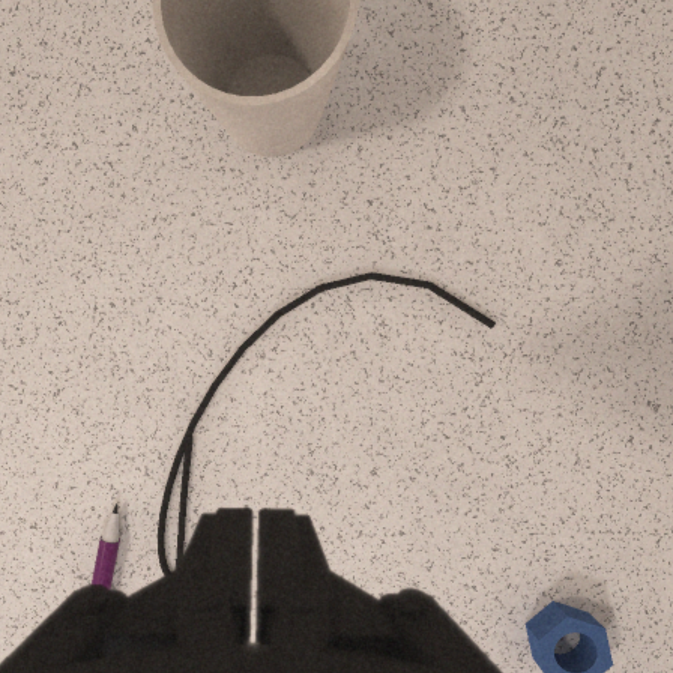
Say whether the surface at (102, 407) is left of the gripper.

yes

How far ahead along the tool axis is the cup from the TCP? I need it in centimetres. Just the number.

21.1

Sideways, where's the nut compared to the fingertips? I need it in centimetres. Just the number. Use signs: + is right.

16.0

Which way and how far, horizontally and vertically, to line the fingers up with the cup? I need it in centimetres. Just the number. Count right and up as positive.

(0.0, 13.9)

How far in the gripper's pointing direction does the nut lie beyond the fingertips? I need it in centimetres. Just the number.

12.8

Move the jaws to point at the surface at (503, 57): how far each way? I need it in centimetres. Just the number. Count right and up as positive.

(12.1, 13.3)

